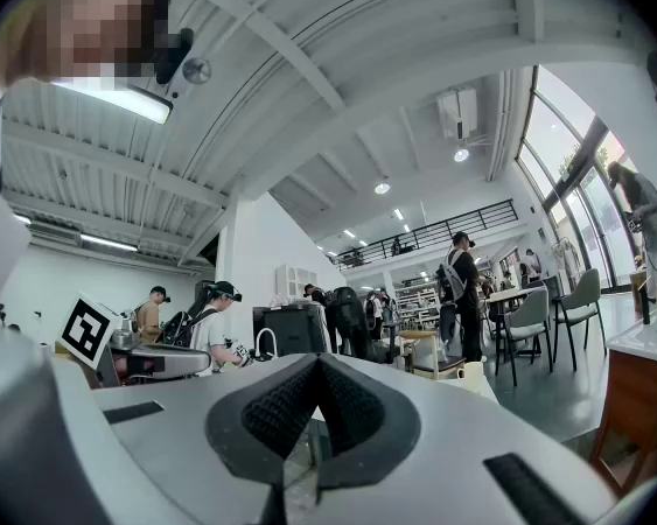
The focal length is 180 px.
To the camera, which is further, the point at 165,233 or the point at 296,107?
the point at 165,233

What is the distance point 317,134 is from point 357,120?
36.8 cm

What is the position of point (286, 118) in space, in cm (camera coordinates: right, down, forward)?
(-39.1, -140.7, 142.9)

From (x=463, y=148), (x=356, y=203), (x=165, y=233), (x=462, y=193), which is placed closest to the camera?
(x=165, y=233)

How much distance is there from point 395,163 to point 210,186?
663.3cm

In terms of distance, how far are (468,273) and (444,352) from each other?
3.542ft

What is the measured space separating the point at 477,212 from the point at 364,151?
4737 mm

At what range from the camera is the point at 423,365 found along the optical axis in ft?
3.611

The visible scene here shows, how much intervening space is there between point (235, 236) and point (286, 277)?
5.172ft

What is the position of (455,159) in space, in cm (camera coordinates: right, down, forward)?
(421.1, -341.1, 472.2)

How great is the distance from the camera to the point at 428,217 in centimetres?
667.2

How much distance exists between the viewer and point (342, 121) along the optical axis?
1.299 metres

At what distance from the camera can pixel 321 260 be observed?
4.978 meters

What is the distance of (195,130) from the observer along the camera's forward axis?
4.231 ft

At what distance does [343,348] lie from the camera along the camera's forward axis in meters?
1.664

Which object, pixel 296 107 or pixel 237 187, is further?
pixel 237 187

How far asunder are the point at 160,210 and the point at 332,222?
22.728 ft

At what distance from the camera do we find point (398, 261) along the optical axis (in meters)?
6.685

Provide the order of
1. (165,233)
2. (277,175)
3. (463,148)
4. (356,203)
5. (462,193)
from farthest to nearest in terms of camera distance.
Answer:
(356,203), (462,193), (463,148), (165,233), (277,175)

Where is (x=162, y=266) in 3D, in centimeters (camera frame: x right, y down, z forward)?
(-419.0, 7.5, 346.2)

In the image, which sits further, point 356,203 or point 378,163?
point 356,203

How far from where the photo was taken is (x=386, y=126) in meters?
4.822

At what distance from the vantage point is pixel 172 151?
55.21 inches
